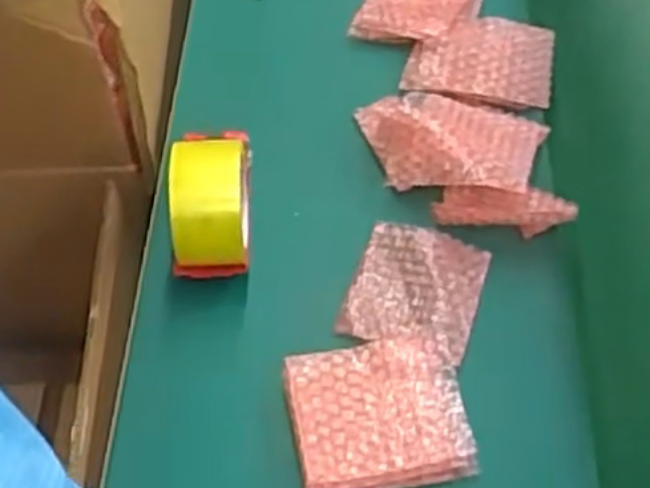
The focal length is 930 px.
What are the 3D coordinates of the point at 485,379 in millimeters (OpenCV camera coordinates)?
(124, 105, 727)

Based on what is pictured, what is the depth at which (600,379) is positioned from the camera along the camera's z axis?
0.711 meters

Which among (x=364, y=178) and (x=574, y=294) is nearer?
(x=574, y=294)

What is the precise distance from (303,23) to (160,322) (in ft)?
1.274

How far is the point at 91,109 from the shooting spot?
0.818 m

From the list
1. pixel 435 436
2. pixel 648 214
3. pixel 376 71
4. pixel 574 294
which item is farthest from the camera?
pixel 376 71

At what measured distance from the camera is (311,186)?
0.875 m

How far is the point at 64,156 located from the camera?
86.8cm

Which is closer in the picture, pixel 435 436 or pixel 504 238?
pixel 435 436

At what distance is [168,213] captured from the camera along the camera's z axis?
745mm

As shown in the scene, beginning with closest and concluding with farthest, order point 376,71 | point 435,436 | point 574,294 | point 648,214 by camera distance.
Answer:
point 435,436
point 574,294
point 648,214
point 376,71

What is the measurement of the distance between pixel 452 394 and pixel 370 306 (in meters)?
0.104

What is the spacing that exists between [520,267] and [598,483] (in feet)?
0.624

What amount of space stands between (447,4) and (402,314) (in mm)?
376

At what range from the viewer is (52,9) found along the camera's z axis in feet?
2.377

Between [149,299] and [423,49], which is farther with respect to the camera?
[423,49]

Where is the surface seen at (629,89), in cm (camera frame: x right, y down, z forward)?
(29.9, -15.2, 92.5)

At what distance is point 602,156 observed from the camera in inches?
33.99

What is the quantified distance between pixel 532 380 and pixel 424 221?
0.164m

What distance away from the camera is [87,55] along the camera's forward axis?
762 mm

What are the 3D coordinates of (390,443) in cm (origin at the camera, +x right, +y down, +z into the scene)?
(4.6, 14.1, 66.3)

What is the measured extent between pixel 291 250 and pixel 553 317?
228 millimetres

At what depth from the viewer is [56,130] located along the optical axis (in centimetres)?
83.8
